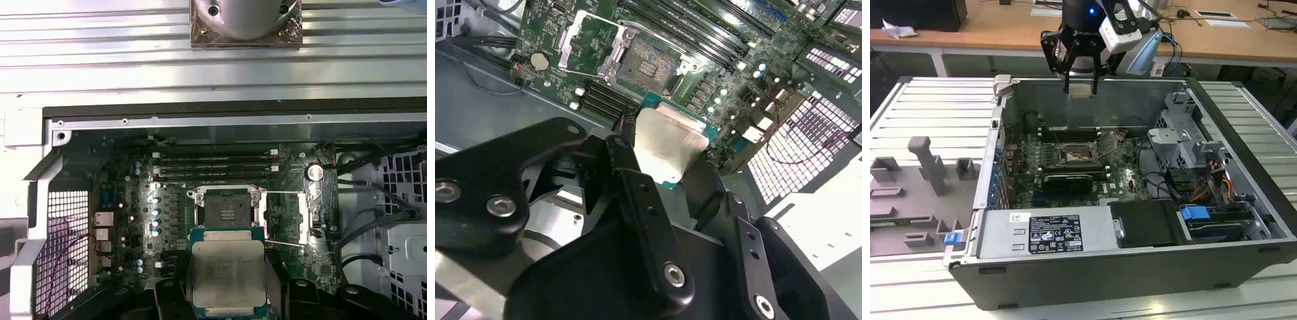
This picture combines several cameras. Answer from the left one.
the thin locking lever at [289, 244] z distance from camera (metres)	0.333
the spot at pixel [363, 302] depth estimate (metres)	0.098
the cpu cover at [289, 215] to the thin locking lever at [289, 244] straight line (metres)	0.036
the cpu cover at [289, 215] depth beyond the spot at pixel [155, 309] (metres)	0.237
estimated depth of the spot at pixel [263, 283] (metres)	0.153
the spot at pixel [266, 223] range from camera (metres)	0.329
